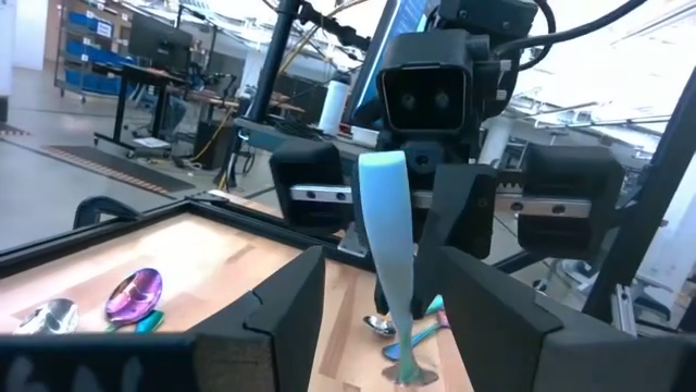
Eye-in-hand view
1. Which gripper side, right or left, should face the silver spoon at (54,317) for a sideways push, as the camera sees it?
Left
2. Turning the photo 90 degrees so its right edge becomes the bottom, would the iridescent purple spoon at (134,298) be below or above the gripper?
Above
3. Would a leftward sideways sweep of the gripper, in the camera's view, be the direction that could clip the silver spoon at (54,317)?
Yes
